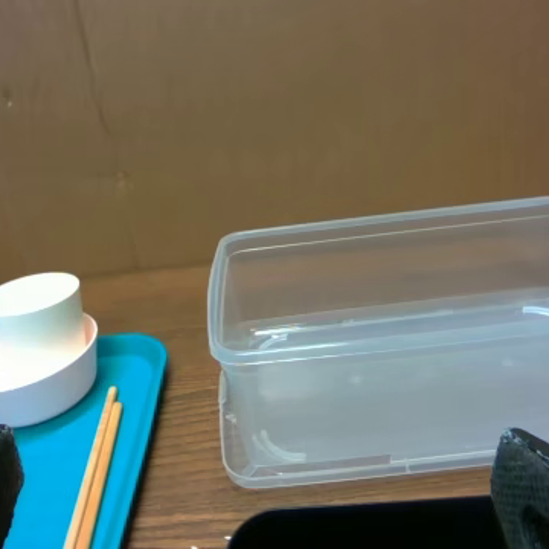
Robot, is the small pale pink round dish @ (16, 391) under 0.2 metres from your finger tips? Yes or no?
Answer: no
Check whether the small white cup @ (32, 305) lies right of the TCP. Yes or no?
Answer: no
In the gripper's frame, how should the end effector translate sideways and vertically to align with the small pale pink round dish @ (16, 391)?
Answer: left: 0.173 metres, down: 0.154 metres
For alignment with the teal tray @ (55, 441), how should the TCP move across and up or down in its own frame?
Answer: left: 0.150 metres, down: 0.198 metres
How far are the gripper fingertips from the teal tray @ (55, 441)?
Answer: 0.325 metres
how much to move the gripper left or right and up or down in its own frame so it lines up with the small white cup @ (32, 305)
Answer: left: 0.182 metres, down: 0.121 metres
